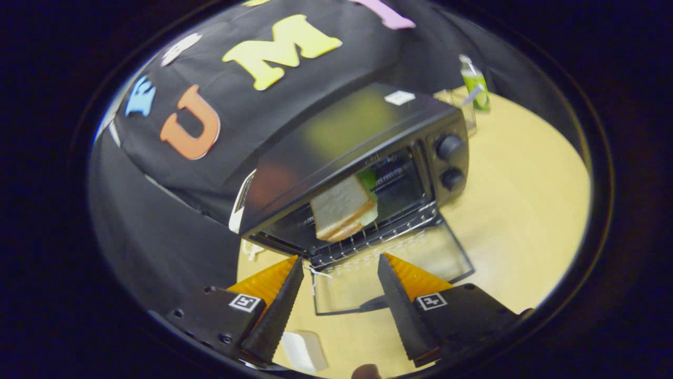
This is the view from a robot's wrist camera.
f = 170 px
Need depth of point x=333, y=261 from the camera.
A. 48 in
B. 22 in
C. 5 in
D. 11 in
D
Where along the depth axis is the black toaster oven located at x=363, y=137, counting from the camera?
A. 3 in
B. 7 in
C. 10 in
D. 4 in
B
How far is point x=334, y=226 from me, looking through this camera?
A. 6 in
B. 9 in
C. 13 in
B
Guess how far point x=321, y=274 is from the lens.
A. 7 in
B. 4 in
C. 12 in
C
Guess how far point x=361, y=136 is from the lens.
A. 3 in
B. 28 in
C. 7 in
D. 14 in
C
